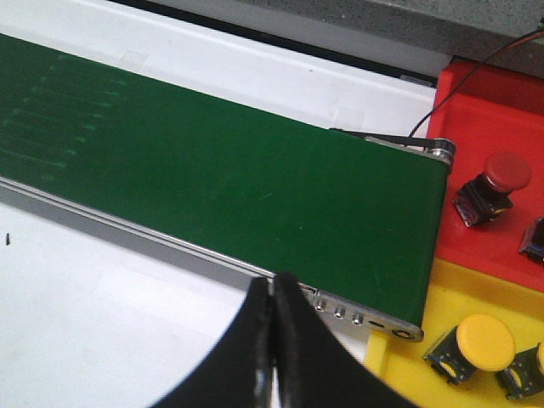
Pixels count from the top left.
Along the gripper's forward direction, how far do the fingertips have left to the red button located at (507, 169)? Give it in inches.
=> Approximately 10 inches.
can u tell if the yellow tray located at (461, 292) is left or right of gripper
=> Right for the yellow tray located at (461, 292).
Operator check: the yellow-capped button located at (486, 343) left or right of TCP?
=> The answer is right.
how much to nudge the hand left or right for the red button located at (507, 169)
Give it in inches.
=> Maybe 8 inches to the right.
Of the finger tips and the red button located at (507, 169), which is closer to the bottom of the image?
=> The finger tips are nearer the bottom of the image than the red button located at (507, 169).
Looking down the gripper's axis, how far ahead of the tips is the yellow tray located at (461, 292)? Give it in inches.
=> Around 9 inches forward.
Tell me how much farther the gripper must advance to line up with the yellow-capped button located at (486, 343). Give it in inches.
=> Approx. 5 inches.
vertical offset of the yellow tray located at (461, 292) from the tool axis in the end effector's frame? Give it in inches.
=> Go 6 inches down.
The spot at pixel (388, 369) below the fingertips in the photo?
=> Yes.
